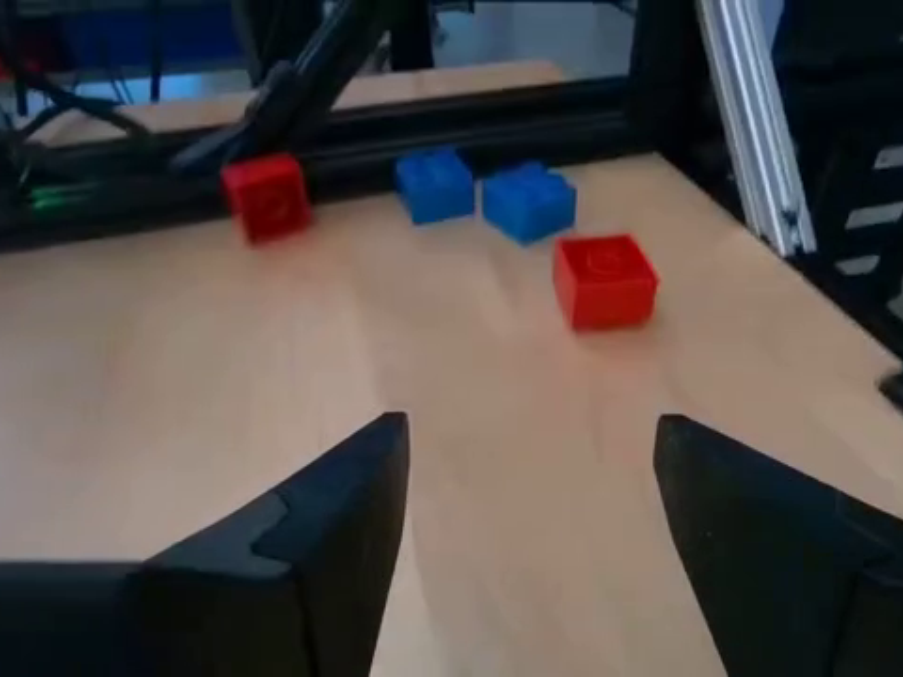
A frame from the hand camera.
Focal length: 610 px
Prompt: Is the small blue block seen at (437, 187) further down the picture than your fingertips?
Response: no

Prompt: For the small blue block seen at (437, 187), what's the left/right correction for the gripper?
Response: 3.0 cm left

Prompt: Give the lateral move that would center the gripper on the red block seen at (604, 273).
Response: 3.7 cm right

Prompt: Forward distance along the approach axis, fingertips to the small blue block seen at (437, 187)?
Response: about 19.7 cm

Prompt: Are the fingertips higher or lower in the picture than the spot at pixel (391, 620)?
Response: higher

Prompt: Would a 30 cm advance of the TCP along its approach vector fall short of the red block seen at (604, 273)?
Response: no

